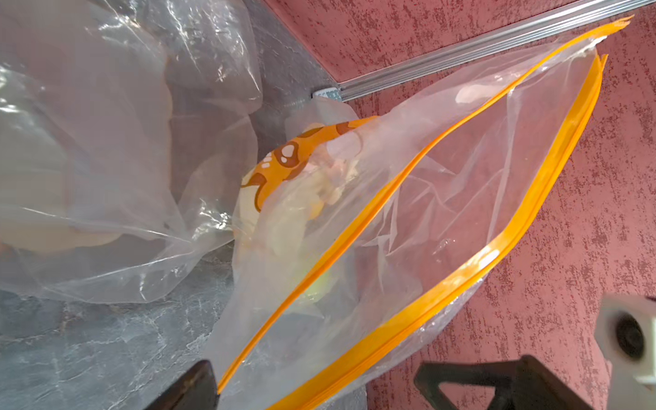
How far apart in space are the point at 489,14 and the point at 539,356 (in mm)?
633

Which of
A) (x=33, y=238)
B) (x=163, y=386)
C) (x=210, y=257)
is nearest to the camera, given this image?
(x=33, y=238)

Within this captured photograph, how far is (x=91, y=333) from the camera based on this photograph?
0.248 m

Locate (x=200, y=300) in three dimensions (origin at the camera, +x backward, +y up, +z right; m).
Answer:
(-0.329, -0.089, -0.124)

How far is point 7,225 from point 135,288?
8.9cm

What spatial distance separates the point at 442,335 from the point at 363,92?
1.876 feet

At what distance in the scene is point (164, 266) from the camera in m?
0.302

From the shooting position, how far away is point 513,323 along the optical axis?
22.51 inches

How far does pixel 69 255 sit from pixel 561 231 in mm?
705

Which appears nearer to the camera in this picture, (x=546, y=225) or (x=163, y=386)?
(x=163, y=386)

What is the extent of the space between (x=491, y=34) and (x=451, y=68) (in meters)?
0.102

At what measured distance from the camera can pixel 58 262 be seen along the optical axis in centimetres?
23.7

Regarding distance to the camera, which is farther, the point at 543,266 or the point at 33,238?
the point at 543,266

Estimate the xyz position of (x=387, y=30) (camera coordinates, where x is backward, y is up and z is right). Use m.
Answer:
(-0.614, 0.335, 0.125)

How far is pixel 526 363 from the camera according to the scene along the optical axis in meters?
0.084

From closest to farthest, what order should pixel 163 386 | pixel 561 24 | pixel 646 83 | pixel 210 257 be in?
pixel 163 386 → pixel 210 257 → pixel 646 83 → pixel 561 24

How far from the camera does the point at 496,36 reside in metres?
0.626

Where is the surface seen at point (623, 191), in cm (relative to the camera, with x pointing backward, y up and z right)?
(-50.8, 2.2, 54.9)

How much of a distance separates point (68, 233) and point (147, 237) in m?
0.056

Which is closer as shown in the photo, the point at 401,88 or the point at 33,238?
the point at 33,238

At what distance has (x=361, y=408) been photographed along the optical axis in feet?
1.978

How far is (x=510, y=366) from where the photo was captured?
208 millimetres

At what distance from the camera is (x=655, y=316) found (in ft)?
0.429
